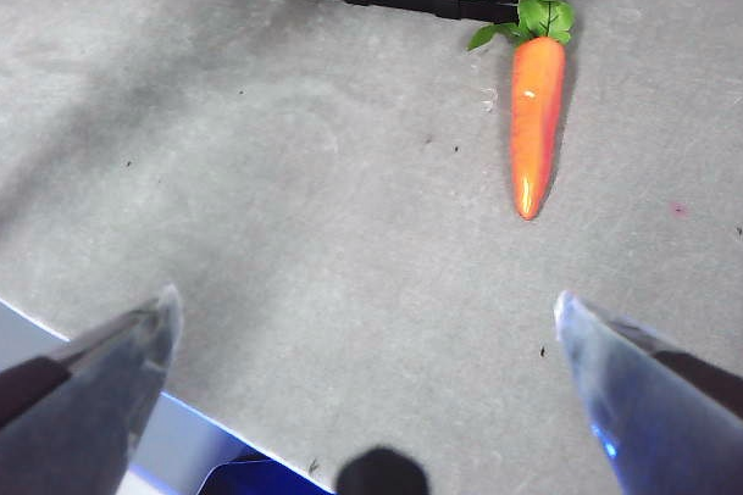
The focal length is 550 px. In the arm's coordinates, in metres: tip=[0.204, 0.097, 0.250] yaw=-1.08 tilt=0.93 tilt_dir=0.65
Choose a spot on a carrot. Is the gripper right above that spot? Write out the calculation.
Carrot: at (537, 123)
Going straight down, the gripper lands at: (449, 443)
Offset right in the picture: about 0.079 m
Offset up in the picture: about 0.201 m
Picture right, in the arm's axes = (cos(yaw), sin(yaw)) = (cos(-1.08), sin(-1.08)) = (0.471, -0.882)
Picture up, in the arm's axes = (-sin(yaw), cos(yaw)) = (0.882, 0.471)
Move = offset right * picture right + offset up * picture up = 0.079 * (0.471, -0.882) + 0.201 * (0.882, 0.471) = (0.214, 0.025) m
New position = tip + move = (0.204, 0.097) + (0.214, 0.025) = (0.418, 0.122) m
Length of the move = sqrt(0.214^2 + 0.025^2) = 0.215 m
Lined up (within 0.02 m)? 0.215 >= 0.02, so no
